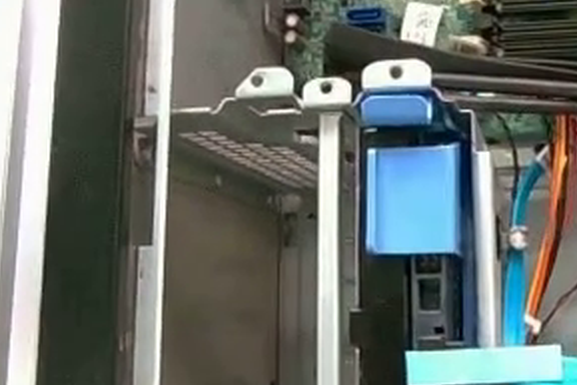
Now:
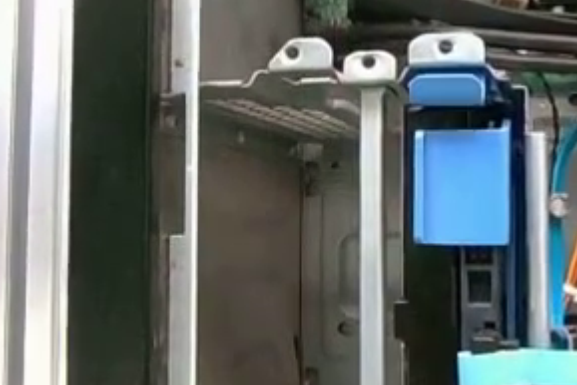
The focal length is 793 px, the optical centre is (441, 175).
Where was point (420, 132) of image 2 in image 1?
[372, 150]
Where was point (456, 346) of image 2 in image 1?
[406, 347]
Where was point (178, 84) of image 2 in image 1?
[151, 108]
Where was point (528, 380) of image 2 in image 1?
[474, 376]
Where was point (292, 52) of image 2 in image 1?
[257, 81]
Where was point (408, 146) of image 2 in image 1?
[362, 164]
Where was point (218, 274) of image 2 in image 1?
[192, 307]
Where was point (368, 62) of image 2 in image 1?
[325, 88]
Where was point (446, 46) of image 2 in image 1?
[396, 72]
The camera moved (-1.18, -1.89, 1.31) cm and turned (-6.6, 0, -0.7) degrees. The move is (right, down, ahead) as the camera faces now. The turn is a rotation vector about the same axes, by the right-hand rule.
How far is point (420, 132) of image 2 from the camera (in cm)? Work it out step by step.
In image 1: (372, 150)
Lens distortion: small
Without the rotation = (372, 150) rotated by (6.6, 0, 0.7) degrees = (372, 57)
Shift in y = 57 - 132 = -75 px
Pixels from centre = 57 - 175 = -118 px
Depth = (focal length * move down - pixels from centre * move ahead) / shift = (793 * (-1.89) - (-118) * 1.31) / (-75) = (-1498.77 - (-154.58)) / (-75) = -1344.19 / (-75) = 17.9 cm
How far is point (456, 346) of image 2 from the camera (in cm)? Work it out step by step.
In image 1: (406, 347)
Lens distortion: small
Without the rotation = (406, 347) rotated by (6.6, 0, 0.7) degrees = (405, 253)
Shift in y = 253 - 346 = -93 px
Pixels from centre = 253 - 175 = 78 px
Depth = (focal length * move down - pixels from centre * move ahead) / shift = (793 * (-1.89) - 78 * 1.31) / (-93) = (-1498.77 - 102.18) / (-93) = -1600.95 / (-93) = 17.2 cm
